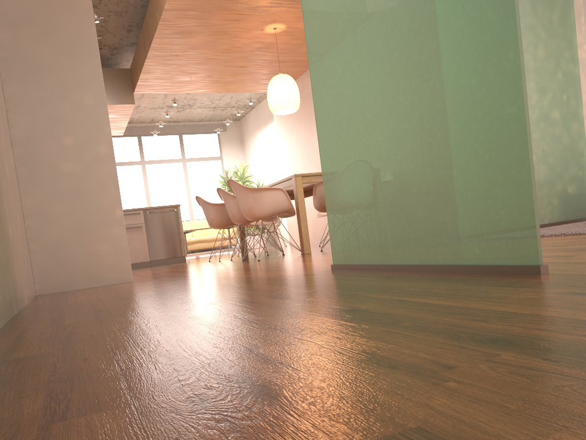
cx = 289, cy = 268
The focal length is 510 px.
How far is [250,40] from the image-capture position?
659 cm

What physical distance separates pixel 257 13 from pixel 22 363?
5659 mm

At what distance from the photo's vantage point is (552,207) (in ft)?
14.7

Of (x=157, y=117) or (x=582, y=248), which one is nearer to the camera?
(x=582, y=248)

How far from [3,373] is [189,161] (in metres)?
12.4

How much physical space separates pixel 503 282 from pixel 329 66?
1496 millimetres

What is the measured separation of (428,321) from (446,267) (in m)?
0.90

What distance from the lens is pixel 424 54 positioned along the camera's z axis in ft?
6.04

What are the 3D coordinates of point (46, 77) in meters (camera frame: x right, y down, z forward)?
(-1.86, -1.46, 3.86)

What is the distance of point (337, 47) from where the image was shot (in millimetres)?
2365

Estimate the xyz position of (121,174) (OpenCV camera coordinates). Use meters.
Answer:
(-4.09, -2.30, 12.28)

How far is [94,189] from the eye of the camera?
4005 mm

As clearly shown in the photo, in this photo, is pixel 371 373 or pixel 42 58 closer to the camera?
pixel 371 373

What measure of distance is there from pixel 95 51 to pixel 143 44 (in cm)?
307

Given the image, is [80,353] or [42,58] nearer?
[80,353]

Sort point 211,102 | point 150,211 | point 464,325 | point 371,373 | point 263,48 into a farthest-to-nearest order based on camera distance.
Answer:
point 211,102
point 150,211
point 263,48
point 464,325
point 371,373

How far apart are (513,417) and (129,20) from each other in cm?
771

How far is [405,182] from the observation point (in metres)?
2.05

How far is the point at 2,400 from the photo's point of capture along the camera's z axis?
0.84 m

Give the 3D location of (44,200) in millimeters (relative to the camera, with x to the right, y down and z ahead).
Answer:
(-1875, -522, 3866)

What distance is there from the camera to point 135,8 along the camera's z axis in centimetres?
661

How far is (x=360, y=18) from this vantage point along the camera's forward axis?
2.17m

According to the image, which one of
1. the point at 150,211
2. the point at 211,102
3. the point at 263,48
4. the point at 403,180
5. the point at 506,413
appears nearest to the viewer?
the point at 506,413
